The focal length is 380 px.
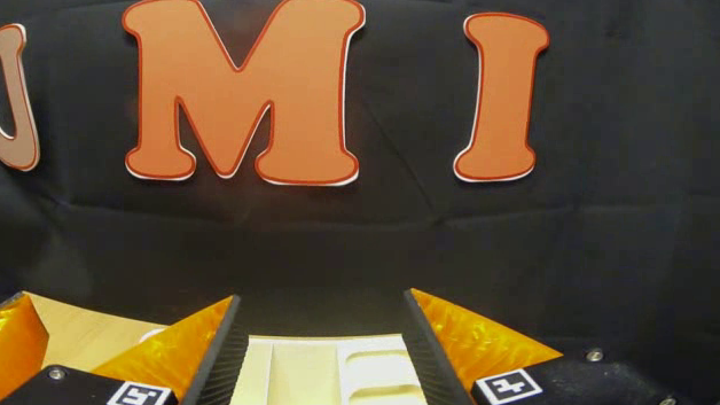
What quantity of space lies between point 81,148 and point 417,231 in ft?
1.95

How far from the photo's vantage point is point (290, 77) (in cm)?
47.5

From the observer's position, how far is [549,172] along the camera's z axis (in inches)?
22.81

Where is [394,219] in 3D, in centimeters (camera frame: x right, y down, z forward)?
(5.6, 3.2, 58.0)

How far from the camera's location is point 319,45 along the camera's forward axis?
46.2 centimetres

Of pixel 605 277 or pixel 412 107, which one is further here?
pixel 605 277

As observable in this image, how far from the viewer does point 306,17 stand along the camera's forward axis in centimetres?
44.5

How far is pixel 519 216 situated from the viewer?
603mm

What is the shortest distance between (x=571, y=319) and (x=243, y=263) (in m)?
0.75

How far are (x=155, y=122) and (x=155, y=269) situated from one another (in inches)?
12.44

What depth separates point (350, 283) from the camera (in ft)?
2.06

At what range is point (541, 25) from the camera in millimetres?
484

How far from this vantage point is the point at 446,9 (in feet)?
1.52

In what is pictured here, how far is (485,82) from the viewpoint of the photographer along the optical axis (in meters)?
0.51

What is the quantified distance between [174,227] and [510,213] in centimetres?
57.0

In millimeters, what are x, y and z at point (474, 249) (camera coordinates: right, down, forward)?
(199, 98, 620)

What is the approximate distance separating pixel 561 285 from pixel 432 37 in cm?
61.1

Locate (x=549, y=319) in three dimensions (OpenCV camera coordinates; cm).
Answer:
(43.6, 31.9, 72.5)

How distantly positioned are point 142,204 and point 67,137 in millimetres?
198
